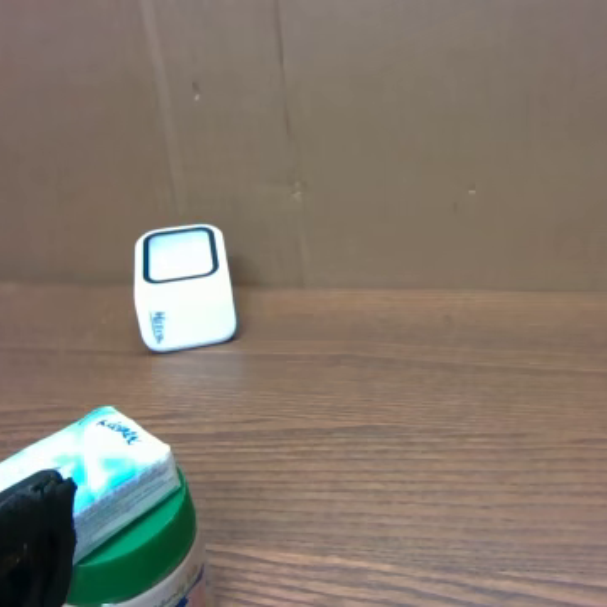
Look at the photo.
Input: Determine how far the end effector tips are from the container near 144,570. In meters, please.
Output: 0.172 meters.
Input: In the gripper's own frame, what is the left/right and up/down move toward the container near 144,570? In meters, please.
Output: Left by 0.090 meters, then down by 0.121 meters.
